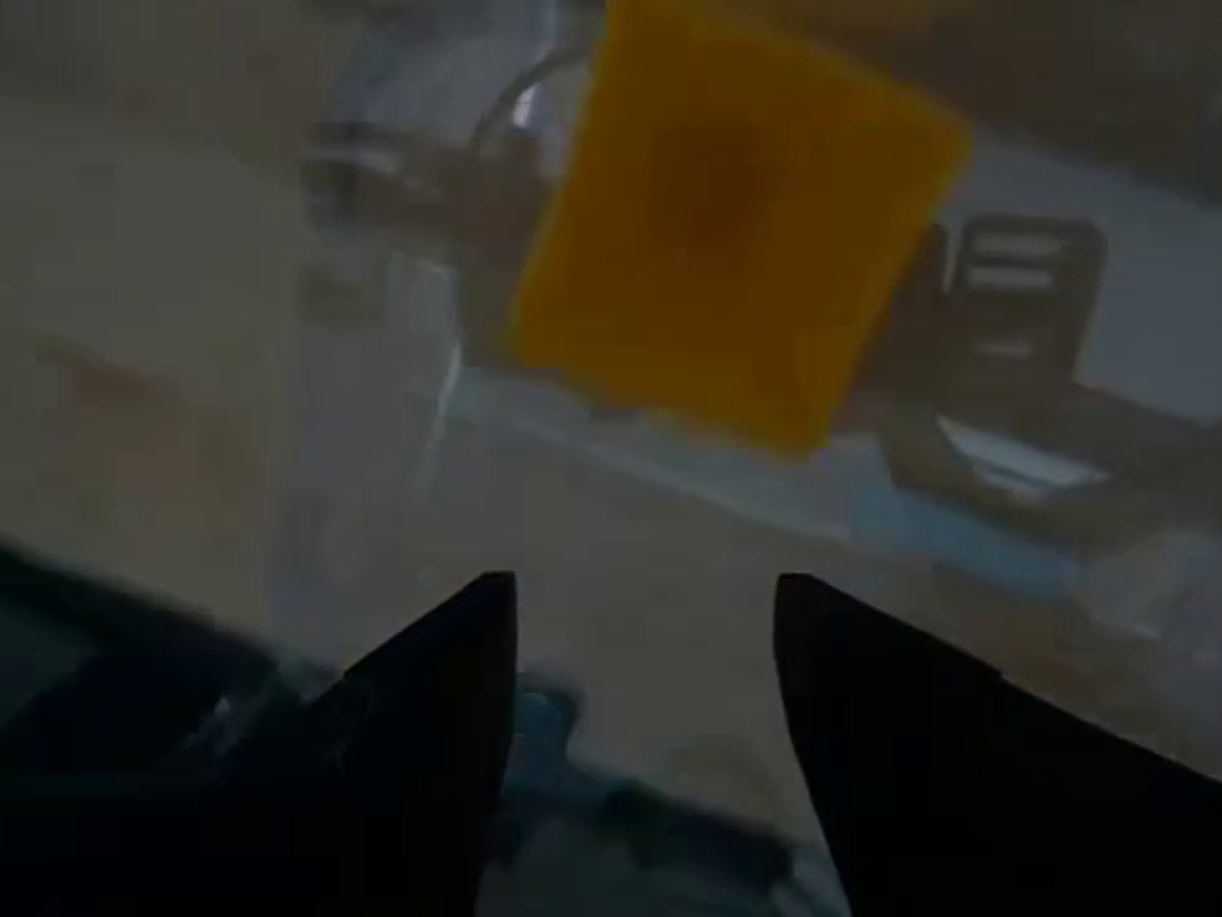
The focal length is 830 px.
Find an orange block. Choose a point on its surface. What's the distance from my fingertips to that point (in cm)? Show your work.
Where the fingertips would meet: at (653, 605), depth ≈ 10.9 cm
Orange block: at (765, 164), depth ≈ 8.1 cm
Forward = object depth − fingertip depth = 8.1 − 10.9 = -2.8 cm
Right of the fingertips ≈ 0.8 cm
Down from the fingertips ≈ -4.8 cm
Straight-line distance = √(forward² + right² + down²) = √((-2.8)² + 0.8² + (-4.8)²) = 5.6 cm
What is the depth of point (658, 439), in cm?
14.9
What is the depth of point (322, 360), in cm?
15.4
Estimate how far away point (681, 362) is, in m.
0.09
